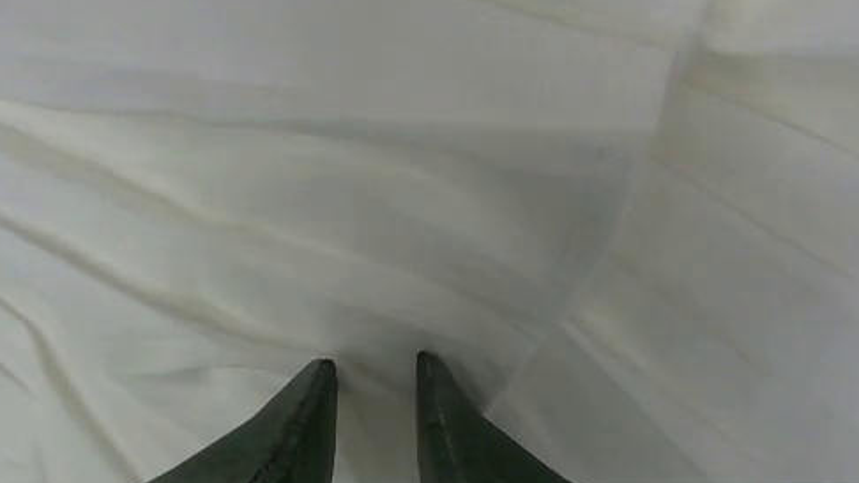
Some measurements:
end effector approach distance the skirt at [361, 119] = 2cm
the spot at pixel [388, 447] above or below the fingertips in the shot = below
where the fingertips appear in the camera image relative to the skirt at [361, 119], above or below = below
